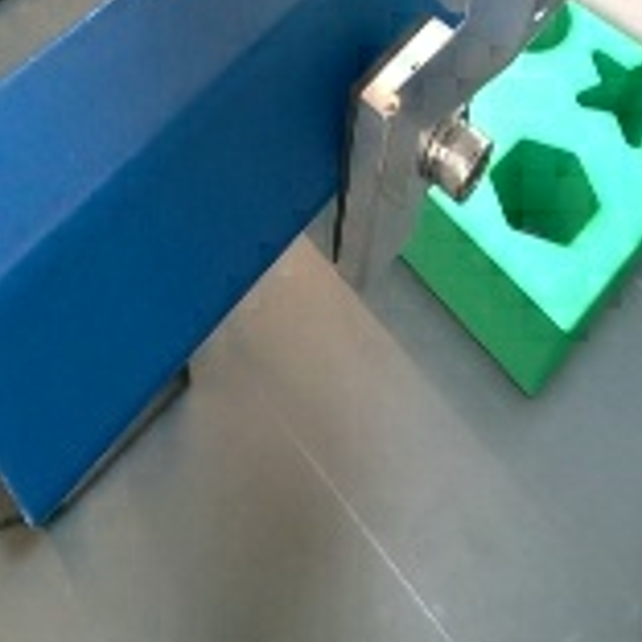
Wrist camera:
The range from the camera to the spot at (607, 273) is 0.310m.
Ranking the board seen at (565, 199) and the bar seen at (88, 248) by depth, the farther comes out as the board.
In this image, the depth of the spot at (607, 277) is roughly 0.309m.
